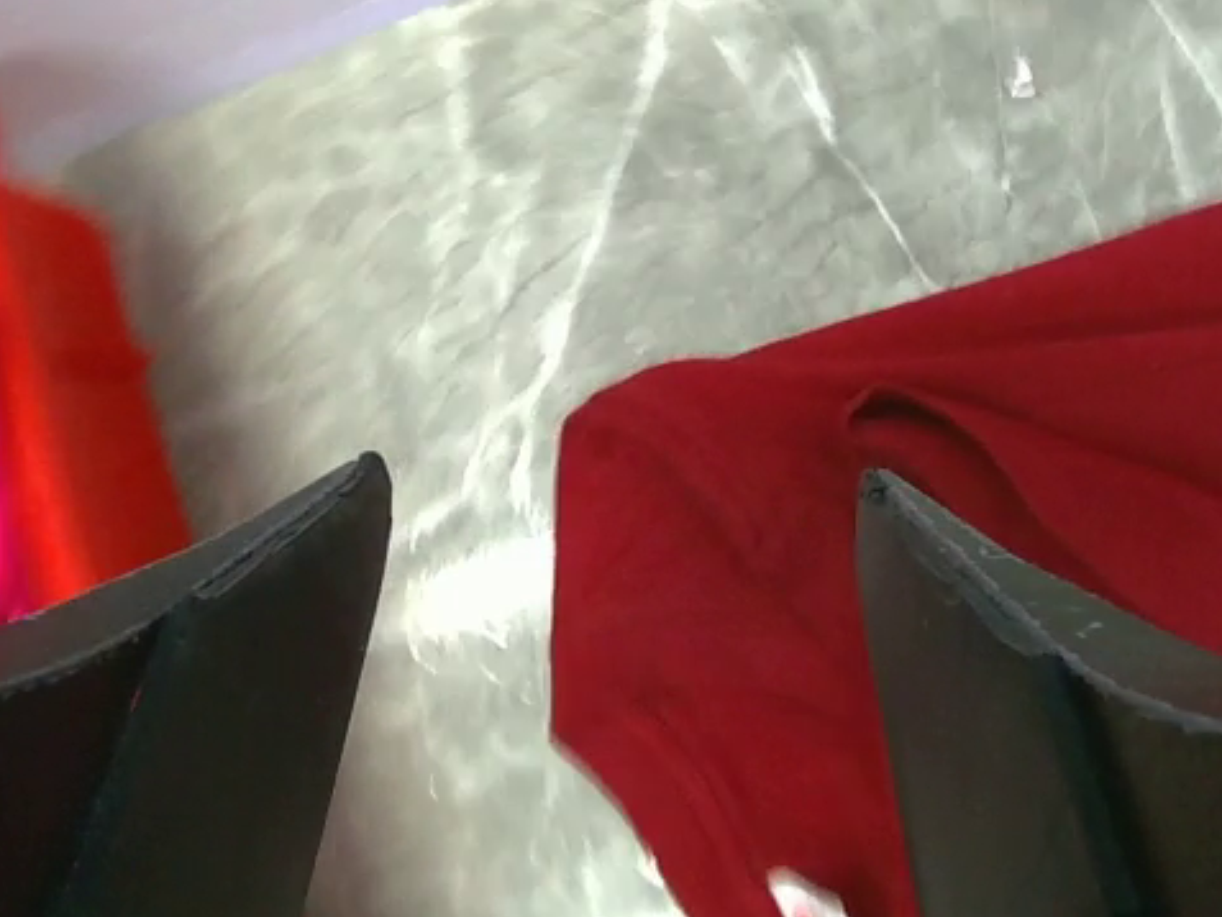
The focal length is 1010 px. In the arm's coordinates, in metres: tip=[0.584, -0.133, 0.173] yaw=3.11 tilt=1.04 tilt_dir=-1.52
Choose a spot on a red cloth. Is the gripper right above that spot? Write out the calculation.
Red cloth: at (1213, 413)
Where the gripper would land: (704, 507)
Offset right in the image ≈ 0.134 m
Offset up in the image ≈ 0.026 m
Image right, in the arm's axes = (cos(yaw), sin(yaw)) = (cos(3.11), sin(3.11)) = (-1.000, 0.032)
Image up, in the arm's axes = (-sin(yaw), cos(yaw)) = (-0.032, -1.000)
Move = offset right × image right + offset up × image up = 0.134 × (-1.000, 0.032) + 0.026 × (-0.032, -1.000) = (-0.135, -0.022) m
Target = tip + move = (0.584, -0.133) + (-0.135, -0.022) = (0.449, -0.155) m
Length of the move = √((-0.135)² + (-0.022)²) = 0.137 m
Lined up (within 0.02 m)? 0.137 ≥ 0.02, so no
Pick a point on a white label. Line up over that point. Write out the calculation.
White label: at (813, 915)
Where the gripper would land: (704, 507)
Offset right in the image ≈ 0.030 m
Offset up in the image ≈ -0.111 m
Image right, in the arm's axes = (cos(yaw), sin(yaw)) = (cos(3.11), sin(3.11)) = (-1.000, 0.032)
Image up, in the arm's axes = (-sin(yaw), cos(yaw)) = (-0.032, -1.000)
Move = offset right × image right + offset up × image up = 0.030 × (-1.000, 0.032) + (-0.111) × (-0.032, -1.000) = (-0.026, 0.112) m
Target = tip + move = (0.584, -0.133) + (-0.026, 0.112) = (0.558, -0.021) m
Length of the move = √((-0.026)² + 0.112²) = 0.115 m
Lined up already (within 0.02 m)? 0.115 ≥ 0.02, so no
